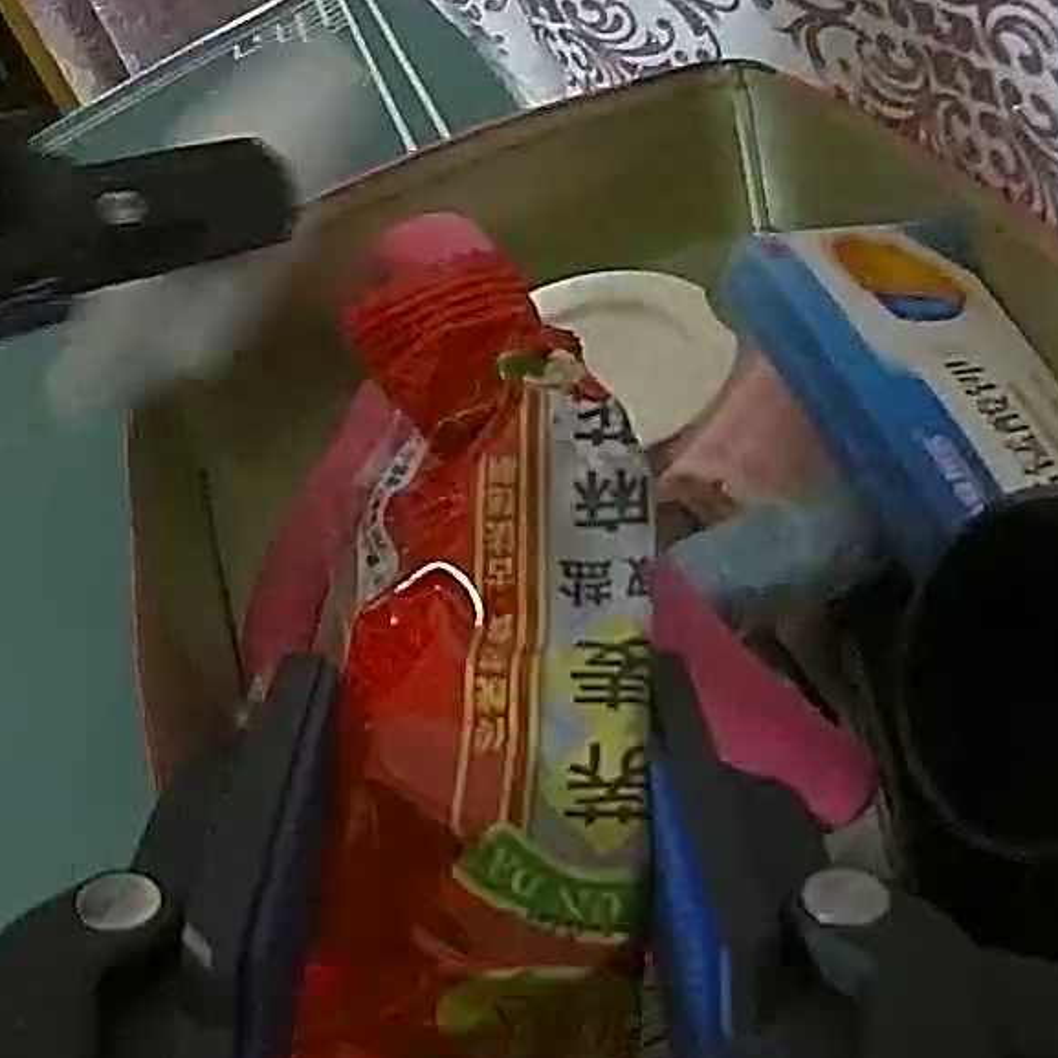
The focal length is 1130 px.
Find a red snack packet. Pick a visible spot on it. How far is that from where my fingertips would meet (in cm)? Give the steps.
Where the fingertips would meet: at (484, 710), depth ≈ 12.9 cm
Red snack packet: at (472, 980), depth ≈ 9.2 cm
Forward = object depth - fingertip depth = 9.2 - 12.9 = -3.7 cm
Right of the fingertips ≈ -0.1 cm
Down from the fingertips ≈ 1.6 cm
Distance = sqrt(forward^2 + right^2 + down^2) = sqrt((-3.7)^2 + (-0.1)^2 + 1.6^2) = 4.0 cm
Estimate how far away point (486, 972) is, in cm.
9.2
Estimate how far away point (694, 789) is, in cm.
9.4
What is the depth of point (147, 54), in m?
0.751
